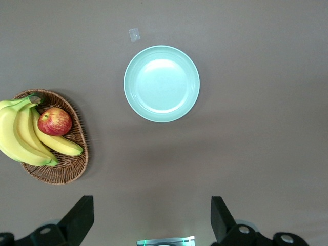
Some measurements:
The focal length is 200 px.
The width of the empty mint-green plate located at x=161, y=84 is 199mm.
